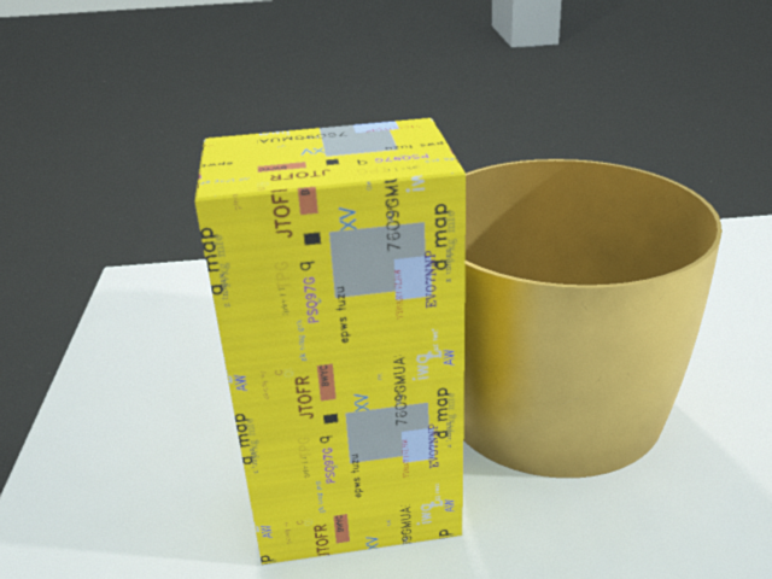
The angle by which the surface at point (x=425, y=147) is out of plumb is 90°.
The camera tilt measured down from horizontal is 31°.
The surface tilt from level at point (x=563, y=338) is 88°.
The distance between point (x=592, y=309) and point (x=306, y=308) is 11cm.
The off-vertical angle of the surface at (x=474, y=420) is 8°.
